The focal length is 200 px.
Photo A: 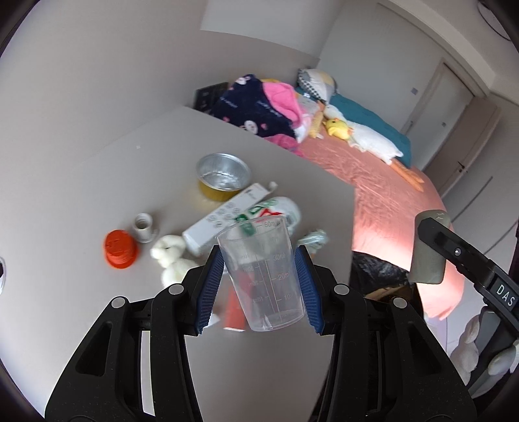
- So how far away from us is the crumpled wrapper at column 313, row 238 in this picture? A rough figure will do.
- The z-distance from the camera to the crumpled wrapper at column 313, row 238 is 259 mm.
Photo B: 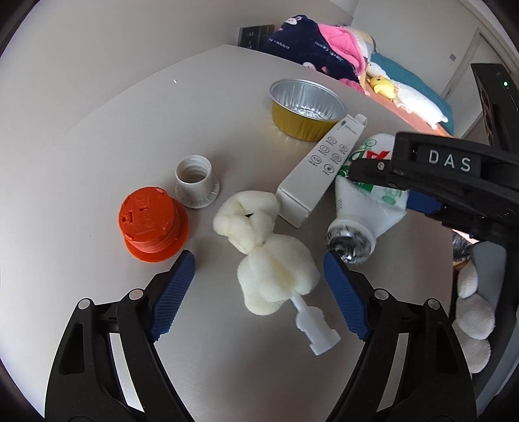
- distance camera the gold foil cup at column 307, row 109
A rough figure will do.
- The scene depth at the gold foil cup at column 307, row 109 is 212 mm.
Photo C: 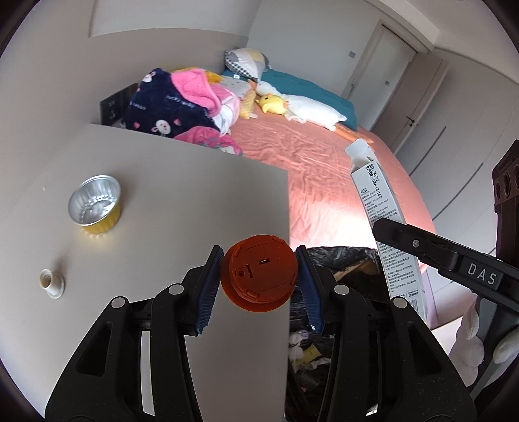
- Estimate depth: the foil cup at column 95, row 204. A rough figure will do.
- Relative to the camera, the foil cup at column 95, row 204 sits at a depth of 218 mm.
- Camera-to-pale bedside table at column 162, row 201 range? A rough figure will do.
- The camera sees the pale bedside table at column 162, row 201 at a depth of 265 mm.
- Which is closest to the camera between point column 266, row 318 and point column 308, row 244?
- Out of point column 266, row 318 and point column 308, row 244, closest to the camera is point column 266, row 318.
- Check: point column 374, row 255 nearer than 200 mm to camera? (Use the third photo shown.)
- no
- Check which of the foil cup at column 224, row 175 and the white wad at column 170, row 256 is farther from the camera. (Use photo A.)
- Of the pair the foil cup at column 224, row 175 and the white wad at column 170, row 256, the one farther out is the foil cup.
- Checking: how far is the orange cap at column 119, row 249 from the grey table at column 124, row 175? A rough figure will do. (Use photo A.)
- The distance of the orange cap at column 119, row 249 from the grey table at column 124, row 175 is about 155 mm.
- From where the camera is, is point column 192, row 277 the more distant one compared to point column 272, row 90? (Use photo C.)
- no
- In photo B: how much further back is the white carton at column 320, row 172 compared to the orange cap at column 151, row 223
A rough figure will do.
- Depth-wise, the white carton at column 320, row 172 exceeds the orange cap at column 151, row 223 by 43 mm.
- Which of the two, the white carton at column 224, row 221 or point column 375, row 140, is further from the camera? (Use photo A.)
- Of the white carton at column 224, row 221 and point column 375, row 140, the camera is farther from point column 375, row 140.
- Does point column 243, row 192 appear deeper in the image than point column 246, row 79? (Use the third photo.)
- no
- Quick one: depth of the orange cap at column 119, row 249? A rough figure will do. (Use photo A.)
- The distance from the camera to the orange cap at column 119, row 249 comes out to 172 mm.
